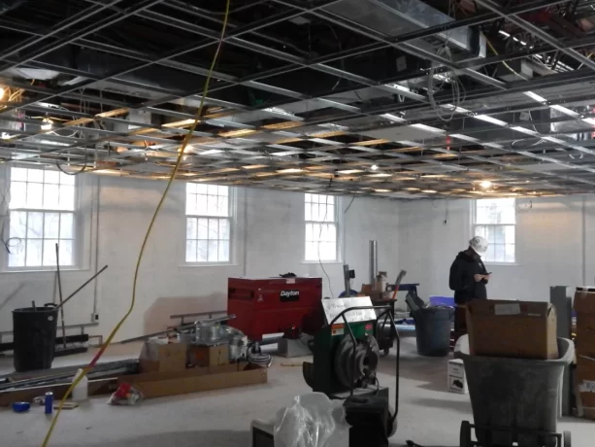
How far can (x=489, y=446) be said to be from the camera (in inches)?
154

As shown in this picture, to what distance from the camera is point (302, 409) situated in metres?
3.38

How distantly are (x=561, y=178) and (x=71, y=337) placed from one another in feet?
23.0

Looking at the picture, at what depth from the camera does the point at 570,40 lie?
9.35 feet

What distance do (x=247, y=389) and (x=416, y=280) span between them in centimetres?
691

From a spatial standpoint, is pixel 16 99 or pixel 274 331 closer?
pixel 16 99

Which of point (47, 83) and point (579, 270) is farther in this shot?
point (579, 270)

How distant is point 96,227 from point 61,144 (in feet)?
7.85

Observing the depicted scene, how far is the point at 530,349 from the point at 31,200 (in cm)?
659

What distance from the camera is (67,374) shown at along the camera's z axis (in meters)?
6.13

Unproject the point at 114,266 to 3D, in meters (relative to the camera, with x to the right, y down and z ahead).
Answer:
(-2.61, 0.61, 8.60)

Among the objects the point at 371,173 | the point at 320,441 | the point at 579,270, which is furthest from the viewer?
the point at 579,270

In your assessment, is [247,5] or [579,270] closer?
[247,5]

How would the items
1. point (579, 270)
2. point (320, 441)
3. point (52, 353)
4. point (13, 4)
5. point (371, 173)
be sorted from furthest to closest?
point (579, 270)
point (371, 173)
point (52, 353)
point (320, 441)
point (13, 4)

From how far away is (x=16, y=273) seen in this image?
776 cm

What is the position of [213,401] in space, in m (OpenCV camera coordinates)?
(-0.79, 1.67, 5.64)

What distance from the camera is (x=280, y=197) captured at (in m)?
10.5

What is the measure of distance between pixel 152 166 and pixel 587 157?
525 centimetres

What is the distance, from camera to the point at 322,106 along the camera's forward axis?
14.1 ft

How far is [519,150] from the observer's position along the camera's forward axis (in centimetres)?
584

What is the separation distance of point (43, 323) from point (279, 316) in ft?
9.61

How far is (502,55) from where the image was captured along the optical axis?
3075 millimetres

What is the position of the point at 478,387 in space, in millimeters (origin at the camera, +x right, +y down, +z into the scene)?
(1214, 1098, 3950)
